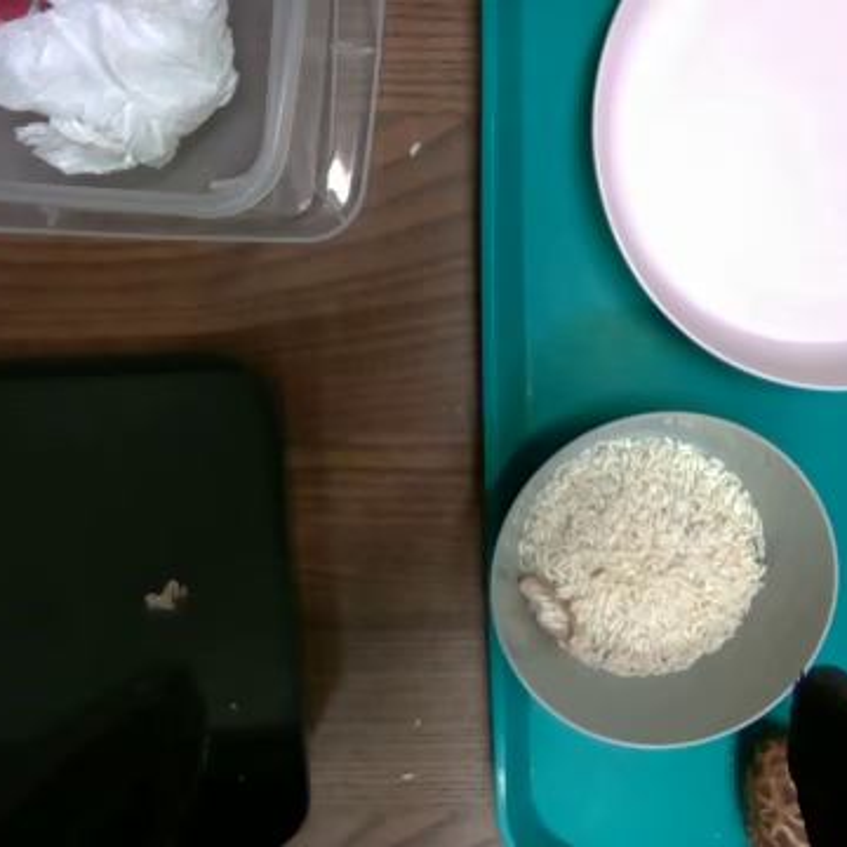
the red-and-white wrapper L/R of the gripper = left
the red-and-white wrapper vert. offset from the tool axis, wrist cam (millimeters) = up by 72
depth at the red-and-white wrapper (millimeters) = 232
